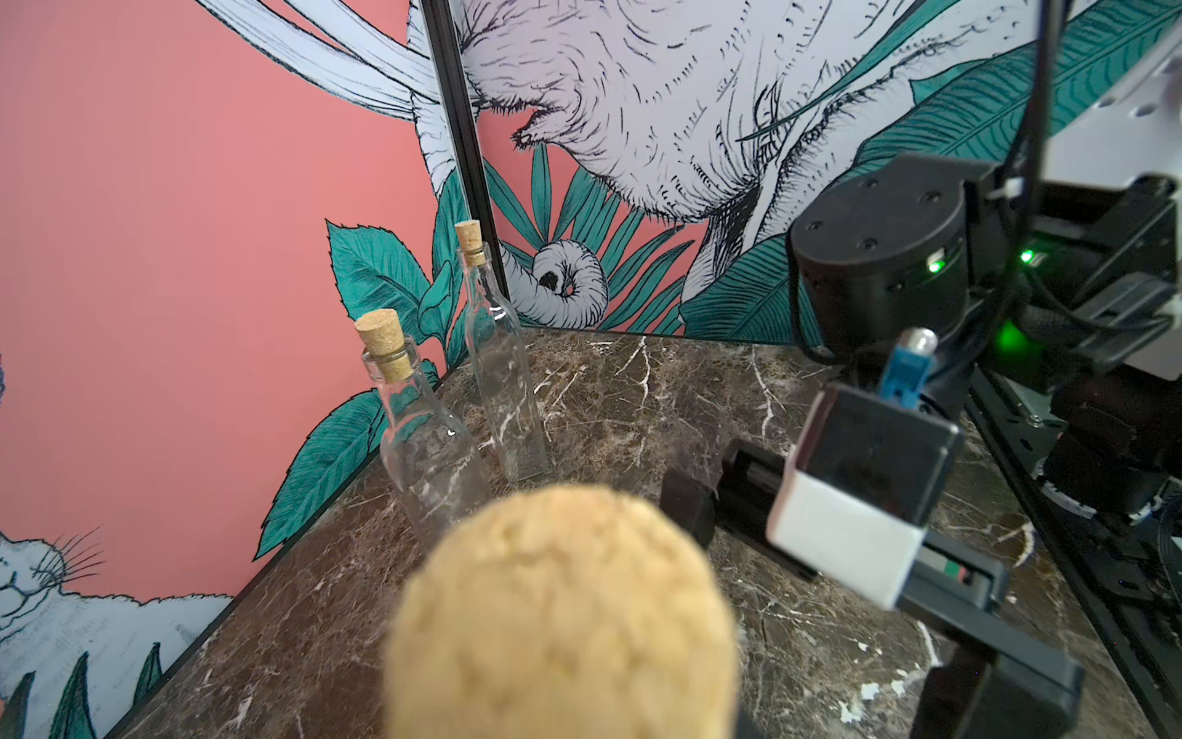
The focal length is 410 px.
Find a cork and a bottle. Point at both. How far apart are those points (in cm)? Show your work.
Cork: pixel (379, 327), depth ≈ 22.6 cm
Bottle: pixel (494, 340), depth ≈ 40.4 cm
Offset in the image plane ≈ 2.6 cm
Depth offset = 40.4 − 22.6 = 17.8 cm
Straight-line distance = √(offset in the image plane² + depth offset²) = √(2.6² + 17.8²) = 18.0 cm
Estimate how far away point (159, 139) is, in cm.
36.7
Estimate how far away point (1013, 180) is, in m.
0.149
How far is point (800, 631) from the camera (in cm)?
32.9
